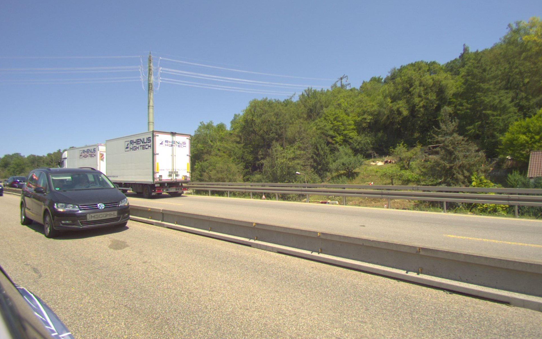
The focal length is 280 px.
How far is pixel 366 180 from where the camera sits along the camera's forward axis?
56.7m

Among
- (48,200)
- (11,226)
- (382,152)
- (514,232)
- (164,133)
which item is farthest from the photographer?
(382,152)

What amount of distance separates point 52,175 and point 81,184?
966 millimetres

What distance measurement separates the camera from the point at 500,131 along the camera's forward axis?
47.0 metres

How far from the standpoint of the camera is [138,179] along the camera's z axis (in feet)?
58.6

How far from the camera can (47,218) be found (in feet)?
23.4

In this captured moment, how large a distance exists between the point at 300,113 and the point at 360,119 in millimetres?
15875

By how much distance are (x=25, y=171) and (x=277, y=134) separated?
60.5m

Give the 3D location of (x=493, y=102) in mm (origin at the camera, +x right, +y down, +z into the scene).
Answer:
(34815, -10190, 44681)

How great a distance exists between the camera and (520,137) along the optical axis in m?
39.6

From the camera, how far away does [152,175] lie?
54.8 ft

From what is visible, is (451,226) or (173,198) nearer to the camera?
(451,226)

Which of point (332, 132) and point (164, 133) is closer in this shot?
point (164, 133)

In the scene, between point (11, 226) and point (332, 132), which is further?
point (332, 132)

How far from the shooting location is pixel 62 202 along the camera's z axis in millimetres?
7328

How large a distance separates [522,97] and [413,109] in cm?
1953

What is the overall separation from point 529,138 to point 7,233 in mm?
50810

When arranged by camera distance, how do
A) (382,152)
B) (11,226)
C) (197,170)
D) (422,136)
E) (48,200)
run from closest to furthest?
(48,200), (11,226), (197,170), (422,136), (382,152)

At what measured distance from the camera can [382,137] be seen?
68.3 m

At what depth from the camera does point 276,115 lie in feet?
246

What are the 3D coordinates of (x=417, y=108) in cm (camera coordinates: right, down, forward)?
(3163, -1289, 6145)

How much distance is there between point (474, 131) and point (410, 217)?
4634 centimetres

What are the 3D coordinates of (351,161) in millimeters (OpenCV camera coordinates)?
(16655, -1570, 58656)
